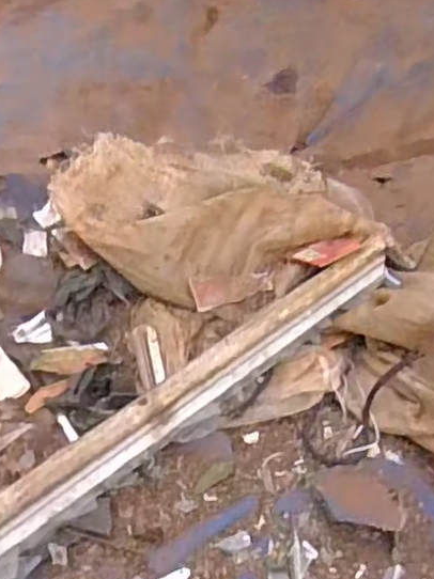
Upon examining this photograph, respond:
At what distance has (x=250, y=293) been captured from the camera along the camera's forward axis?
78.4 cm

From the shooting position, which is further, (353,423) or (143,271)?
(143,271)

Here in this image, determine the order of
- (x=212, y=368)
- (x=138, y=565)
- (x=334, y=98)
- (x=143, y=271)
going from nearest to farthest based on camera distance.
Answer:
(x=138, y=565) → (x=212, y=368) → (x=143, y=271) → (x=334, y=98)

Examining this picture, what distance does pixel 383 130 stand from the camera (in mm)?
1078

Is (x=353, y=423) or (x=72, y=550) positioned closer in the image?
(x=72, y=550)

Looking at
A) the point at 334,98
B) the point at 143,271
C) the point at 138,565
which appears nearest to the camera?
the point at 138,565

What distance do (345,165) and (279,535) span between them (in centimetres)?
55.5

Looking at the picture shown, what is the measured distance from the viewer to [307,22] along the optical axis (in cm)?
127.8

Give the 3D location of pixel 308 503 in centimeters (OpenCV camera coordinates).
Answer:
(8.3, 19.4, 62.2)

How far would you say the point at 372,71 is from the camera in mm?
1187

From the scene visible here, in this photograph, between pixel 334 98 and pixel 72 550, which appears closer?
pixel 72 550

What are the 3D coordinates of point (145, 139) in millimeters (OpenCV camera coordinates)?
(-99, -208, 1016)

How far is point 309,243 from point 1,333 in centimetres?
34.9

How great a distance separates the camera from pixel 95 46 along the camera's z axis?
1182 mm

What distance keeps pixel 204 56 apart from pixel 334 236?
51.4cm

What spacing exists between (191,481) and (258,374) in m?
0.126

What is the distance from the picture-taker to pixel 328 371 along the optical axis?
702 millimetres

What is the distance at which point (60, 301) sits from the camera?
0.769m

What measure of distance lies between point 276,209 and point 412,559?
0.407 meters

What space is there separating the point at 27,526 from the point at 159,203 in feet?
1.268

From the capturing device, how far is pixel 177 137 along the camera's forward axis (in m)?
1.025

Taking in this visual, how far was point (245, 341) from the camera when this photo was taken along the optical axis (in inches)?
27.34

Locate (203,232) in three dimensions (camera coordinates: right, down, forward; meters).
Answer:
(-0.015, -0.062, 0.801)
